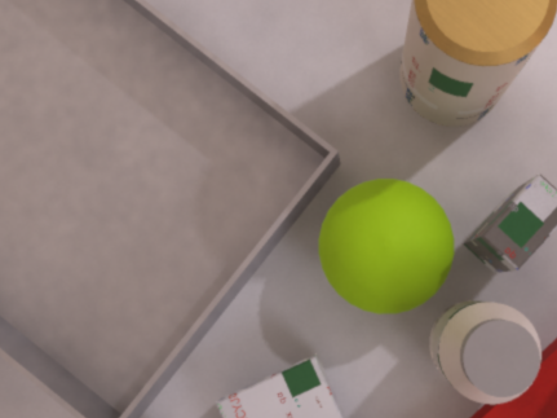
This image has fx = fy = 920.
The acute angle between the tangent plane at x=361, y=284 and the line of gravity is 47°.
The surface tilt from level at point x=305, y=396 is 0°.
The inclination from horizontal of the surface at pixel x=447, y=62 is 90°.
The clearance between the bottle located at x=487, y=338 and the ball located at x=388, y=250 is 1 centimeter.
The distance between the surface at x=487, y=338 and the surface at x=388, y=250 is 6 centimeters.
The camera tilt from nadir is 7°.
